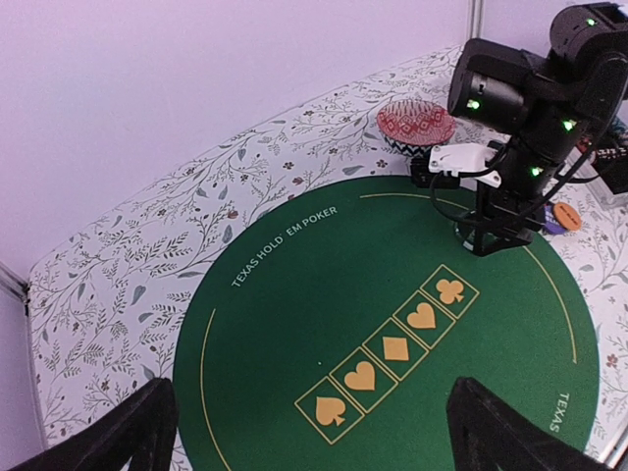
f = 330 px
<question>Would a move to the left bring the gripper in line with the round orange button? Yes or no?</question>
<answer>no</answer>
<question>Project the fingertip-to-round orange button vector onto the approach axis: how long is it, in millimetres? Tell me briefly.</question>
<answer>That'd be 268 mm.</answer>
